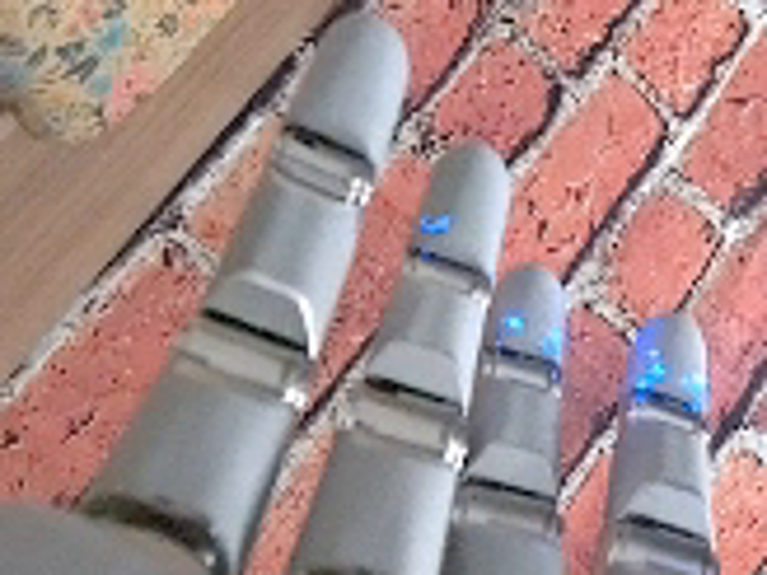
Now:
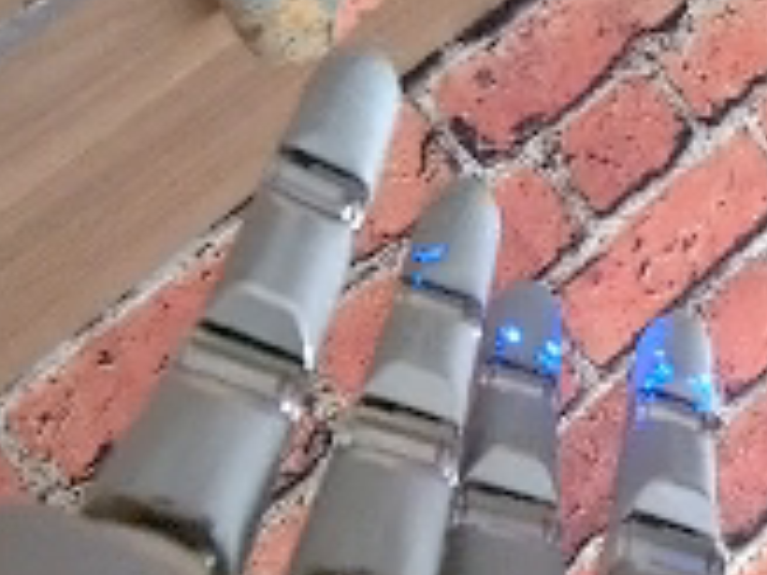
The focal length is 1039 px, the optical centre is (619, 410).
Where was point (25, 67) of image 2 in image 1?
out of view
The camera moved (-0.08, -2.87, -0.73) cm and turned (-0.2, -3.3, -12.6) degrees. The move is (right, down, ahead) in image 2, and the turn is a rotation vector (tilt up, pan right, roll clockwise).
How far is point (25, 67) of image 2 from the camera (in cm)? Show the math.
Match in image 1: out of view, so can't triangulate
Depth ≈ 36.2 cm
